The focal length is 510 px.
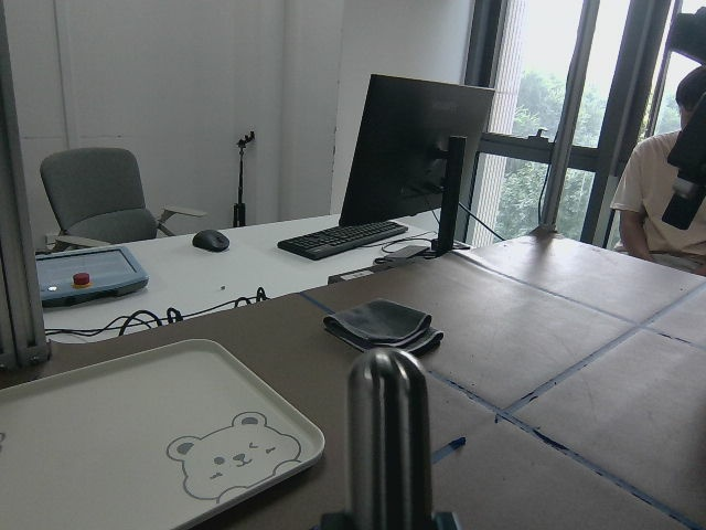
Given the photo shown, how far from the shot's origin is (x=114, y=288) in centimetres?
87.0

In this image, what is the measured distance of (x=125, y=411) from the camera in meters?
0.535

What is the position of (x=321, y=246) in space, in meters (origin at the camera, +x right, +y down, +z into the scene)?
(-0.073, -0.048, 1.171)

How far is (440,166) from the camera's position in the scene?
3.667 feet

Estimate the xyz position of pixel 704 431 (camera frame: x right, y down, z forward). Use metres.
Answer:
(0.402, 0.187, 0.585)

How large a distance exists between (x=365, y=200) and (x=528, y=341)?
40.1cm

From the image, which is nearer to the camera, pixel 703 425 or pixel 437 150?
pixel 703 425

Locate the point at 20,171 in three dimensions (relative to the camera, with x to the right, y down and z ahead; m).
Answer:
(-0.346, -0.100, 0.531)

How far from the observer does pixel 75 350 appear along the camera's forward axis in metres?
0.639

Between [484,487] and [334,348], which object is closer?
[484,487]

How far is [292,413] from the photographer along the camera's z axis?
1.784ft

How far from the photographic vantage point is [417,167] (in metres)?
1.061

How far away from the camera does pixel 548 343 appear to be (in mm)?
774

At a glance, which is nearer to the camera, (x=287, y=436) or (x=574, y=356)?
(x=287, y=436)

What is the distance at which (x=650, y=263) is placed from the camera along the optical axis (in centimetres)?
123.5

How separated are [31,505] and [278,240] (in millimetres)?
889

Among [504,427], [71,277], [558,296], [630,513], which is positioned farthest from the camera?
[558,296]

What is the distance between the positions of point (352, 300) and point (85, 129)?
1.519 metres

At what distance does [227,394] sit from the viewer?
1.893ft

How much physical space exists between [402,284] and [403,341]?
0.926 ft

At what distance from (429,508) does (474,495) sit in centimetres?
38.4

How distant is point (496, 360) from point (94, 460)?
499 millimetres

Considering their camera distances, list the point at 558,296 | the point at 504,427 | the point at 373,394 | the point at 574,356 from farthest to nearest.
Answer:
the point at 558,296, the point at 574,356, the point at 504,427, the point at 373,394
